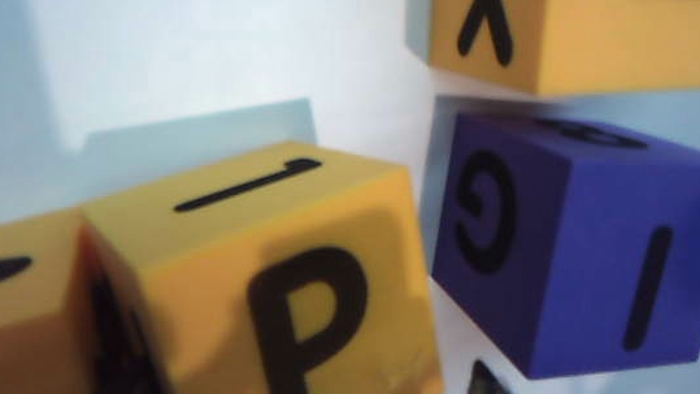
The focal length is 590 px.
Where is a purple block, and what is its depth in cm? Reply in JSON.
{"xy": [587, 232], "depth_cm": 12.4}
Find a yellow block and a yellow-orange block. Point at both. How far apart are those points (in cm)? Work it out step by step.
Yellow block: pixel (265, 268), depth ~ 9.6 cm
Yellow-orange block: pixel (20, 336), depth ~ 9.0 cm
Difference in the image plane ~ 3.7 cm
Depth difference = 9.6 - 9.0 = 0.6 cm
Distance = sqrt(difference in the image plane**2 + depth difference**2) = sqrt(3.7**2 + 0.6**2) = 3.7 cm
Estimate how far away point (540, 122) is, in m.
0.161
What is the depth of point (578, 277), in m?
0.126
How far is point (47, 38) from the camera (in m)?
0.126
